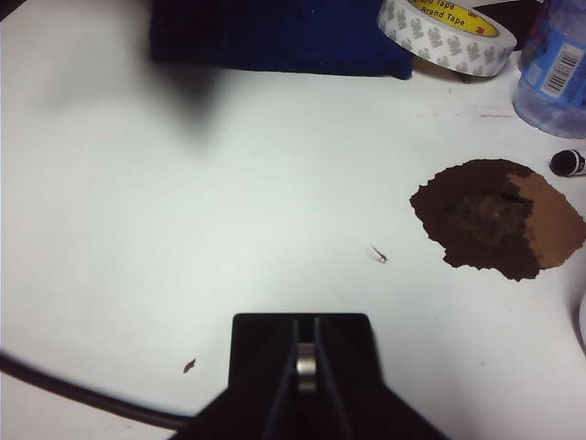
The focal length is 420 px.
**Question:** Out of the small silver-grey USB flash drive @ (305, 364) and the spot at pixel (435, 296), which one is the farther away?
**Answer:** the spot at pixel (435, 296)

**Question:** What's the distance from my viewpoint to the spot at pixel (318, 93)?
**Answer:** roughly 11.7 inches

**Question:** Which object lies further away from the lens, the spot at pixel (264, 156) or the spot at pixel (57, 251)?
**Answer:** the spot at pixel (264, 156)

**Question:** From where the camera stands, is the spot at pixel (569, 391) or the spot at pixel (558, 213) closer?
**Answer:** the spot at pixel (569, 391)

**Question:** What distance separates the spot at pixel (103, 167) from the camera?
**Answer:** roughly 8.7 inches

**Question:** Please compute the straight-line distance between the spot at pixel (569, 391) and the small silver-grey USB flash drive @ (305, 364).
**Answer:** roughly 5.2 inches

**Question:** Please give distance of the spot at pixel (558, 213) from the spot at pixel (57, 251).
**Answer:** roughly 10.2 inches

